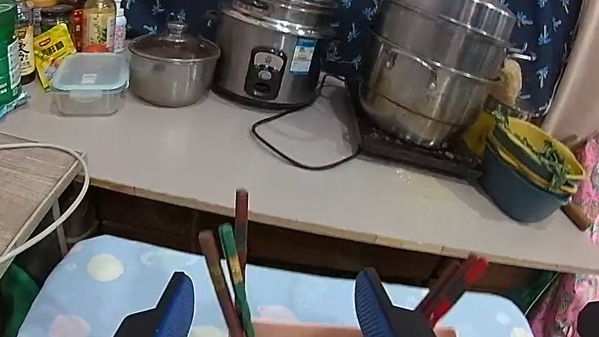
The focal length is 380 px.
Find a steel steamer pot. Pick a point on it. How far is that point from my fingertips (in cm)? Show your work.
Where the fingertips would meet: pixel (271, 276), depth ≈ 13.1 cm
Steel steamer pot: pixel (276, 26), depth ≈ 69.1 cm
Forward = object depth − fingertip depth = 69.1 − 13.1 = 56.0 cm
Right of the fingertips ≈ 0.8 cm
Down from the fingertips ≈ -31.9 cm
Total distance = √(forward² + right² + down²) = √(56.0² + 0.8² + (-31.9)²) = 64.5 cm
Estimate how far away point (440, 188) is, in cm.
70.0
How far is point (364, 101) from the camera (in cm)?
75.6
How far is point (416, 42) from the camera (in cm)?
61.7
